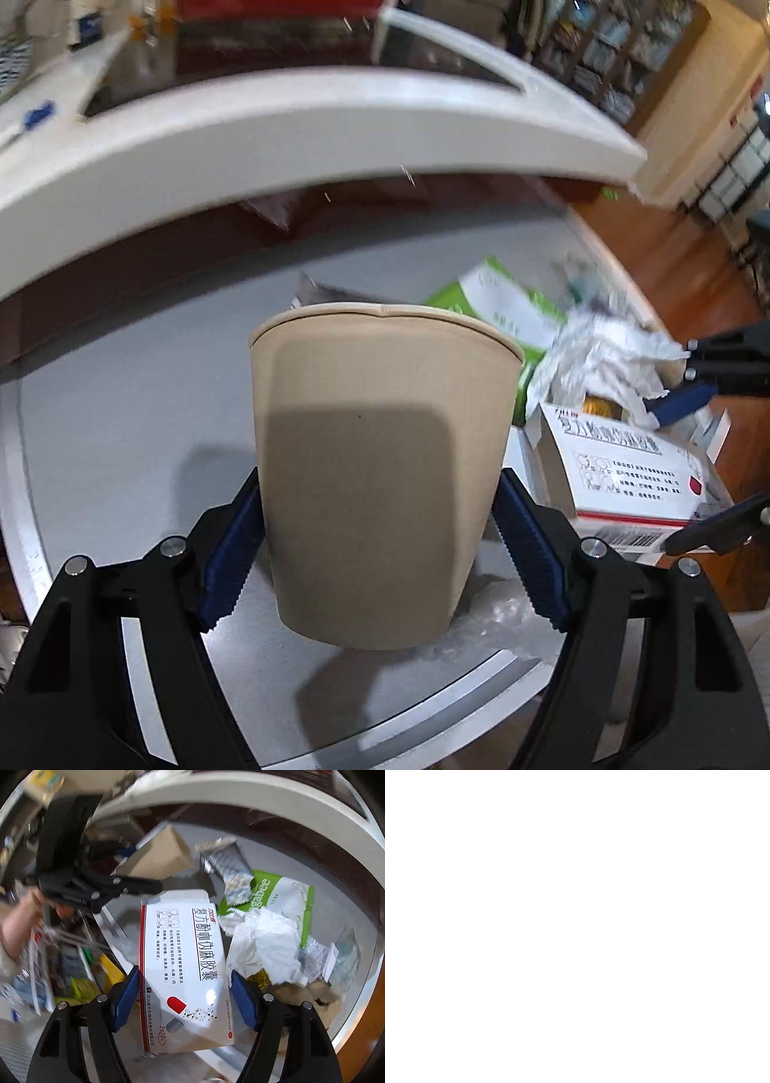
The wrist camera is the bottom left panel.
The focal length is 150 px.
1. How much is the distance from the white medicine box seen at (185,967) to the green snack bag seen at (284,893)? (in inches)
Looks like 5.5 inches.
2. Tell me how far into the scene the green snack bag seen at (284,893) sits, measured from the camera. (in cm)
The depth is 14.0 centimeters.
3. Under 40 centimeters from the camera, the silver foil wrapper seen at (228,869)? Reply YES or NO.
YES
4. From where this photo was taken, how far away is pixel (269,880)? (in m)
About 0.157 meters.
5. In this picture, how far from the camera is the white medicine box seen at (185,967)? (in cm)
Looks like 10.7 centimeters.
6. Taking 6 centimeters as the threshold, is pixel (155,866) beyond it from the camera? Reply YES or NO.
YES
